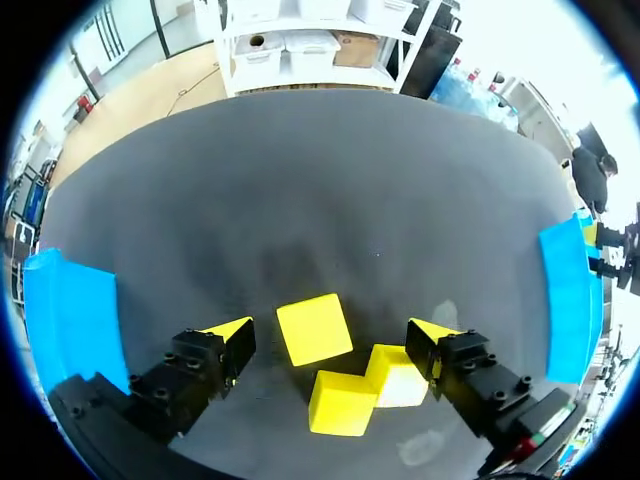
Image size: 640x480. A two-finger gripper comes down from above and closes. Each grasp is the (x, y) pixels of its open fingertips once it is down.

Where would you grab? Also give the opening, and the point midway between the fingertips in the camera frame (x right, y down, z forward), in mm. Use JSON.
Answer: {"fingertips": [[268, 337], [355, 312]], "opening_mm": 54, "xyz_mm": [-10, 47, 115]}

